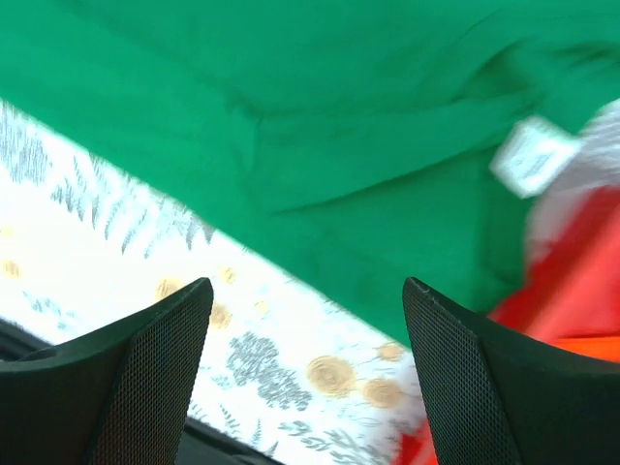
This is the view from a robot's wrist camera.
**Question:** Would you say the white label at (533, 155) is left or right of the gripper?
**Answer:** right

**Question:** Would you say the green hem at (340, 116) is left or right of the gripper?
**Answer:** right

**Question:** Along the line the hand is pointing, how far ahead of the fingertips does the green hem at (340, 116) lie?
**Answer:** ~13.3 cm

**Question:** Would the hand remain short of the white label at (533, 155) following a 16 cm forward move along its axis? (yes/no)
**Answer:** no

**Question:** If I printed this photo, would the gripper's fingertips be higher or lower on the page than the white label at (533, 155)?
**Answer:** lower

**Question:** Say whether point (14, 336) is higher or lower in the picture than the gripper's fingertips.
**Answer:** lower

